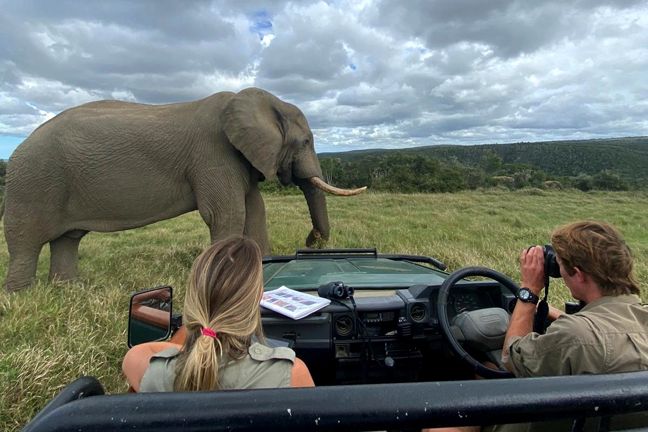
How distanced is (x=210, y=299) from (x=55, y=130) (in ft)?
17.2

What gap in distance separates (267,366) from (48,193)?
17.2ft

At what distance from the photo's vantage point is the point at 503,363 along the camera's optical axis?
6.04 feet

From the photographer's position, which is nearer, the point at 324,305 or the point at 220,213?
the point at 324,305

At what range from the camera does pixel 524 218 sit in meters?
13.1

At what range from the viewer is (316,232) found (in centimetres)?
741

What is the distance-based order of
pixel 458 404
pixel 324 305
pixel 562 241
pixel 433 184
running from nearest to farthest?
1. pixel 458 404
2. pixel 562 241
3. pixel 324 305
4. pixel 433 184

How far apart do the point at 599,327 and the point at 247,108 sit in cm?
519

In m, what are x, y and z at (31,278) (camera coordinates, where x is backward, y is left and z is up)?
(-5.70, 3.59, -0.77)

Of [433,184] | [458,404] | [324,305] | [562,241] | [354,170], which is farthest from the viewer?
[354,170]

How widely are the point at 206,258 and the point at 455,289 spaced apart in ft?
5.39

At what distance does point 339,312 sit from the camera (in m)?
2.38

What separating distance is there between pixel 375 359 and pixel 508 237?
802cm

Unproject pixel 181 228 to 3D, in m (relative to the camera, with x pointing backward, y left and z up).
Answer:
(-11.81, 3.62, -0.31)

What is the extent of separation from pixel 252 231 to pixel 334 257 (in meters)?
2.92

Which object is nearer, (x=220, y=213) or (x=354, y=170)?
(x=220, y=213)

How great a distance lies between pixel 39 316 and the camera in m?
4.23

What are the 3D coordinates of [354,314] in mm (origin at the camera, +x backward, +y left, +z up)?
(-2346, -154, -497)

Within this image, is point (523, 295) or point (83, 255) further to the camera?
point (83, 255)

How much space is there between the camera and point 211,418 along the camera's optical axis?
81cm

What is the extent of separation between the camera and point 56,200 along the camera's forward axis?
564cm

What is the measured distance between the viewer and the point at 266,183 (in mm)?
29203

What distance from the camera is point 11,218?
5578 mm
